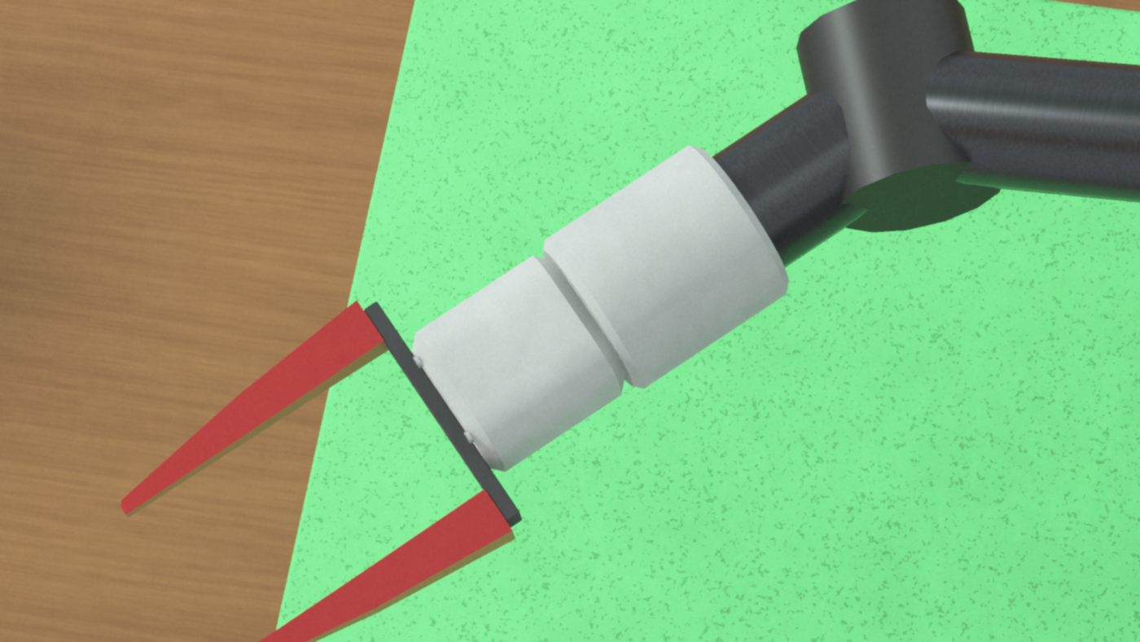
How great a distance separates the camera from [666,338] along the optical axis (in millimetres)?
1614

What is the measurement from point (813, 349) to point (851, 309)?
24mm

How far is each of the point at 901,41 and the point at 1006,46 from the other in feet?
1.105

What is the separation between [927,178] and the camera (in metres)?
1.619

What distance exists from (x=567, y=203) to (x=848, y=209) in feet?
1.141

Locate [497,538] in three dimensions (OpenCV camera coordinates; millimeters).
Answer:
(-26, 79, 1612)

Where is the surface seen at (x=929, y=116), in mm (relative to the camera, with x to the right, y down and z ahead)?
(130, -74, 1614)

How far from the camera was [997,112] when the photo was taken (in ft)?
5.252

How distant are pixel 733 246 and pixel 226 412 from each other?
196mm

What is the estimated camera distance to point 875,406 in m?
1.911

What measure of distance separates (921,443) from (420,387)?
34.5 centimetres

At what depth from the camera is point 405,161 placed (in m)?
1.980

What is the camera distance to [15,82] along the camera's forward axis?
3026 millimetres

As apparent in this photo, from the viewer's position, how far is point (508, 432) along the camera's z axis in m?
1.608

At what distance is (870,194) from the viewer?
1623 millimetres

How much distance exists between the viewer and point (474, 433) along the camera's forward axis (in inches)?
63.30

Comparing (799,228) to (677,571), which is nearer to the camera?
(799,228)

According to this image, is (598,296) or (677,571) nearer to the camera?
(598,296)

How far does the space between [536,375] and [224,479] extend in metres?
1.327

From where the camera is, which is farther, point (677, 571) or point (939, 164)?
point (677, 571)

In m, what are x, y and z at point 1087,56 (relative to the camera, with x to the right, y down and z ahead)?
(0.226, -0.115, 1.945)
